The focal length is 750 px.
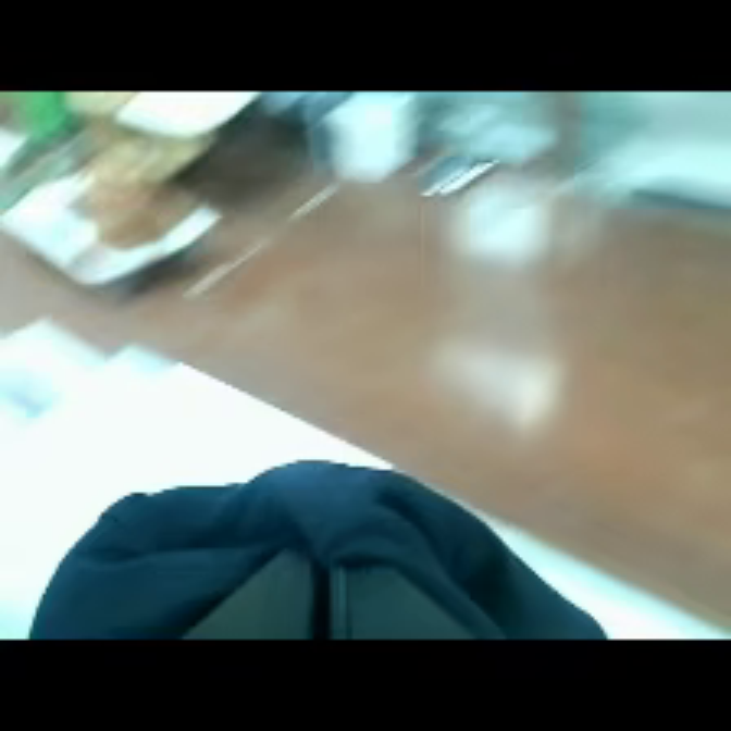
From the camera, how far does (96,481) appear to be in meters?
0.893

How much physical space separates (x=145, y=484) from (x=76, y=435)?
0.441 ft

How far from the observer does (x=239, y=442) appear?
0.911 meters

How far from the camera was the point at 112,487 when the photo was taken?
88.4cm

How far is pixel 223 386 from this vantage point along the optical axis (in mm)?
987

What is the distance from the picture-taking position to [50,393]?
1.010 meters

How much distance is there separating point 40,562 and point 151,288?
495 mm

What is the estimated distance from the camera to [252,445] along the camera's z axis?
906 mm

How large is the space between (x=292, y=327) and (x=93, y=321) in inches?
11.86

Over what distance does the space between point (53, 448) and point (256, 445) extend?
25.8cm

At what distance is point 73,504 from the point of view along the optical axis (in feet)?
2.868

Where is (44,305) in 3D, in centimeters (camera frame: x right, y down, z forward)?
(-42.0, -15.5, 115.1)

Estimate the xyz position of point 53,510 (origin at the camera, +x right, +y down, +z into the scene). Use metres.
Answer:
(-0.306, 0.122, 0.870)

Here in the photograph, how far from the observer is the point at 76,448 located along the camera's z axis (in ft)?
3.061

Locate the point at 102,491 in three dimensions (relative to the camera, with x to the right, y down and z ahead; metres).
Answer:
(-0.253, 0.100, 0.881)

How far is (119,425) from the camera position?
3.127 ft
